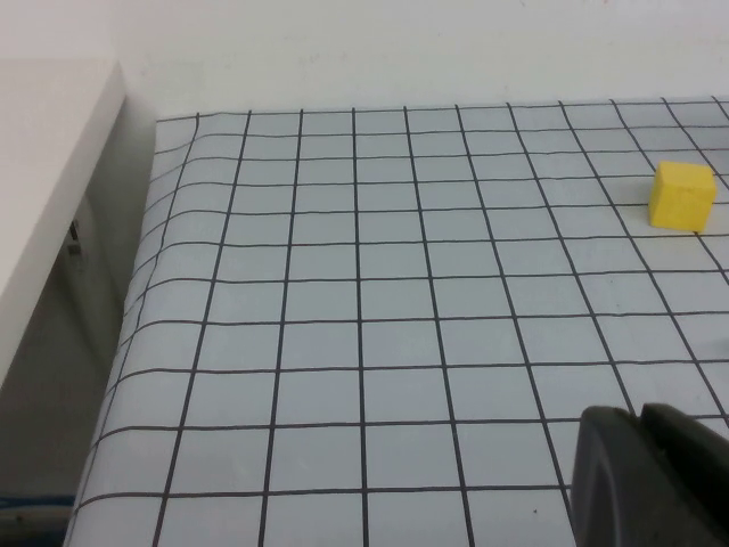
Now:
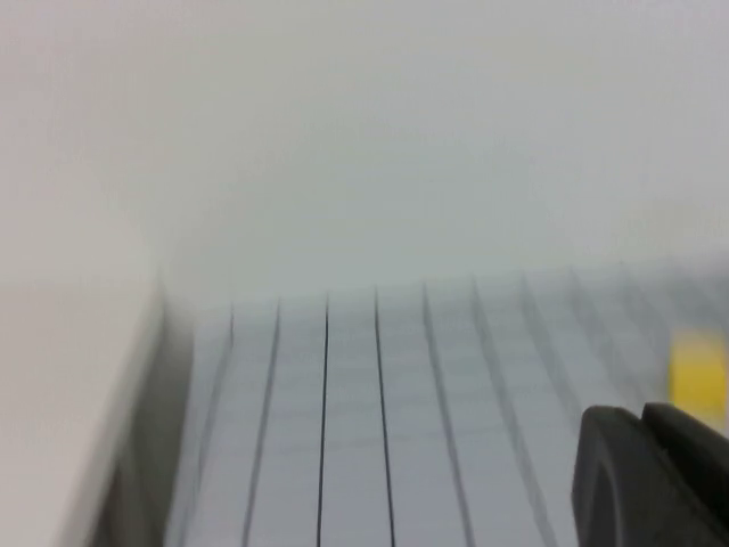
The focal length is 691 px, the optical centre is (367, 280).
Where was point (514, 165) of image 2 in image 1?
out of view
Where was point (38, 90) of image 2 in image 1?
out of view
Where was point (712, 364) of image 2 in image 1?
[695, 193]
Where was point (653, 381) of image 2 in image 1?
[632, 208]
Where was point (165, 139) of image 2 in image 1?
out of view
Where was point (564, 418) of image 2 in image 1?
[538, 237]
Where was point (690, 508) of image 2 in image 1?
on the gripper
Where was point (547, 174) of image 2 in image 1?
out of view
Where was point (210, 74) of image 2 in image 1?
out of view
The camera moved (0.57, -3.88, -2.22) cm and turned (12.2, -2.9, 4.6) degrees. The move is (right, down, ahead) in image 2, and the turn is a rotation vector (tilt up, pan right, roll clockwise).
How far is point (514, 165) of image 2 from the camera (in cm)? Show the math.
Same point in image 1: out of view, so can't triangulate
Depth ≈ 61.0 cm
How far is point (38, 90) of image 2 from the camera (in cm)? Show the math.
Same point in image 1: out of view, so can't triangulate
Depth ≈ 56.2 cm
